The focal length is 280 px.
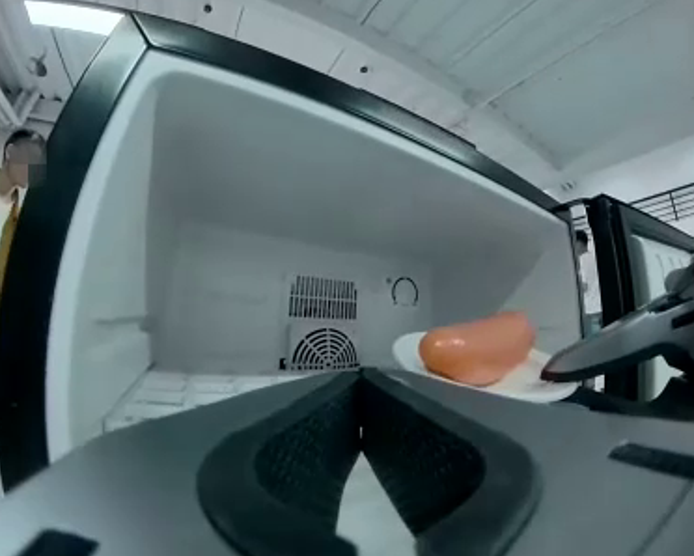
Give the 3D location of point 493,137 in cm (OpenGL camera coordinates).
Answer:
(135.9, 127.0, -220.7)

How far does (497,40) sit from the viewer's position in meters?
1.35

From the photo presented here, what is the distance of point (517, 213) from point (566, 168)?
3.45 m

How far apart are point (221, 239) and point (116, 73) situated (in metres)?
0.20

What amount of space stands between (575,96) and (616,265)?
105.99 inches

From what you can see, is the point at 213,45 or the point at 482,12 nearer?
the point at 213,45

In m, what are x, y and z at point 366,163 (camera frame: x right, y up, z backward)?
(0.012, 0.068, -0.158)

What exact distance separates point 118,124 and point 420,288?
1.271 ft

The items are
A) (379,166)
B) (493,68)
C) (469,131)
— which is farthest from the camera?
(469,131)

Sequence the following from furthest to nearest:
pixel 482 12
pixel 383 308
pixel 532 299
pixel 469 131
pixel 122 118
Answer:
pixel 469 131, pixel 482 12, pixel 383 308, pixel 532 299, pixel 122 118

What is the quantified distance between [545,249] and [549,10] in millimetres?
2043

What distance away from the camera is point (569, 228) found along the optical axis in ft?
0.83

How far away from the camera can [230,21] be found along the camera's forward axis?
131.0 centimetres

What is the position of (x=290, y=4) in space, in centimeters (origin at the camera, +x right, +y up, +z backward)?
(-33.0, 148.6, -111.0)

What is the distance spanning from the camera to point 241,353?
0.28 m

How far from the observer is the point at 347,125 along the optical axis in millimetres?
128

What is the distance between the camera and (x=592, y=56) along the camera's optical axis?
4.146 ft

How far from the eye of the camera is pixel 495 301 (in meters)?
0.33

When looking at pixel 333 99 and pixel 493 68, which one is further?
pixel 493 68

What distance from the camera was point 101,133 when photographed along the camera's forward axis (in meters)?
0.08

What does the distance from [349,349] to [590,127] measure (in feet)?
10.89

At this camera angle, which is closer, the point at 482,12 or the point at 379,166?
the point at 379,166

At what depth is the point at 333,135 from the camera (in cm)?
13.4
